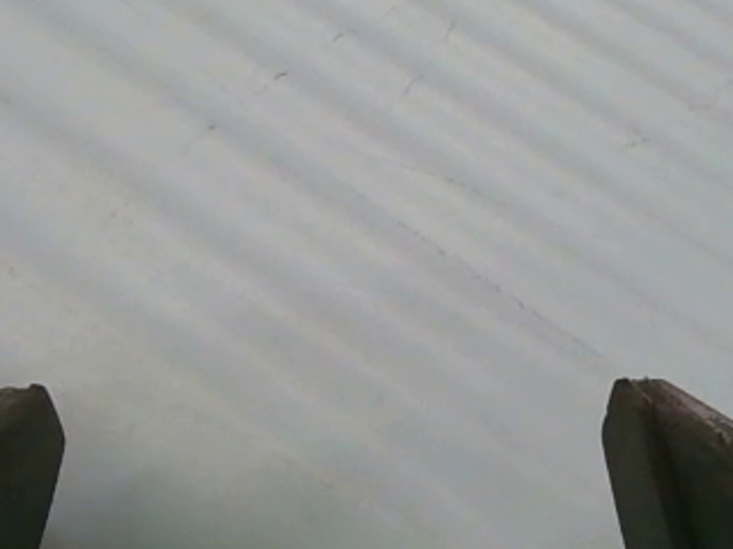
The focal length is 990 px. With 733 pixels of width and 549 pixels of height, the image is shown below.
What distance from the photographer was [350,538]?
0.19 metres

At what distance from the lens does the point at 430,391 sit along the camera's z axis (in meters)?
0.21

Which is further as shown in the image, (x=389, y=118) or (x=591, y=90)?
(x=591, y=90)

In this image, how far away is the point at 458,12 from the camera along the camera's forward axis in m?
0.30

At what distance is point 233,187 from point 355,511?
81 mm

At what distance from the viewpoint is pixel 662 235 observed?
26.5cm

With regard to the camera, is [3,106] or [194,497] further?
[3,106]

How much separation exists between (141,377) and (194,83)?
0.277 feet

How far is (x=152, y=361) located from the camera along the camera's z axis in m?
0.20

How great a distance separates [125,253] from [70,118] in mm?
40

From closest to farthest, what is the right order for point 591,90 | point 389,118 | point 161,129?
point 161,129
point 389,118
point 591,90

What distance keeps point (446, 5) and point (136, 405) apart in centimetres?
16.5

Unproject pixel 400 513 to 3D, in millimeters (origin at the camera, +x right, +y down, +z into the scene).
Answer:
(7, 46, 192)

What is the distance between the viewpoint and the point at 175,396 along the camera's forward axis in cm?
19.4

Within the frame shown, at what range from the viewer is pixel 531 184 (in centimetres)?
26.0

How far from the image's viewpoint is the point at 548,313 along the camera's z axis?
0.23 m

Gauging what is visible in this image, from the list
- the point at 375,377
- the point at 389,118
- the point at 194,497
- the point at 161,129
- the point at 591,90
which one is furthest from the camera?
the point at 591,90

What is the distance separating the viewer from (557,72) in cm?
29.5

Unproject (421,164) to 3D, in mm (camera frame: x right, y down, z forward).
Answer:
(14, -28, 252)

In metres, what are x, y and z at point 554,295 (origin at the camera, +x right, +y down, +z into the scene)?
(0.046, 0.005, 0.238)

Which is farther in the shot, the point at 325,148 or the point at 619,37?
the point at 619,37

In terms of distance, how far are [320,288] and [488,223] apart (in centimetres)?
5.2

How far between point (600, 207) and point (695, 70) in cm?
8.7
